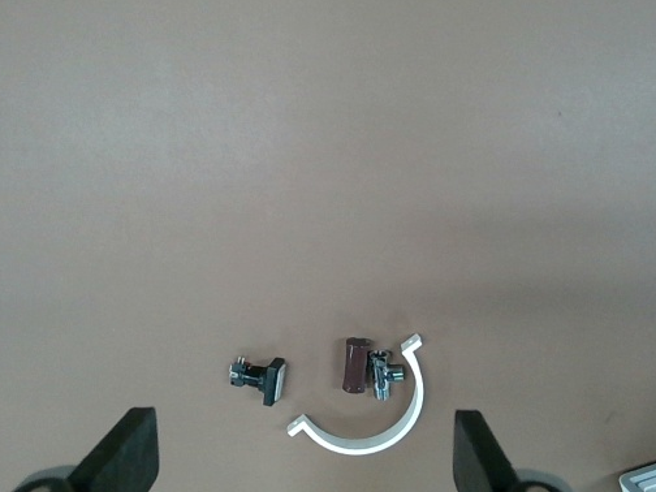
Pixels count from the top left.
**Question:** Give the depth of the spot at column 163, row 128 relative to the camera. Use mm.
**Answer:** about 583 mm

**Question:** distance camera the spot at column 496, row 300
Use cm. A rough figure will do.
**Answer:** about 60 cm

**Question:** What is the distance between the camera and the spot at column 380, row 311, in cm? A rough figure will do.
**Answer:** about 61 cm

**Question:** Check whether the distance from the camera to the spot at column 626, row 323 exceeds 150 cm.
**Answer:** no

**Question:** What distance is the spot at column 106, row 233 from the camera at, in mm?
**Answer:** about 604 mm

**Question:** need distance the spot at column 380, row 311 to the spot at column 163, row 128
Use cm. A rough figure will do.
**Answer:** about 33 cm

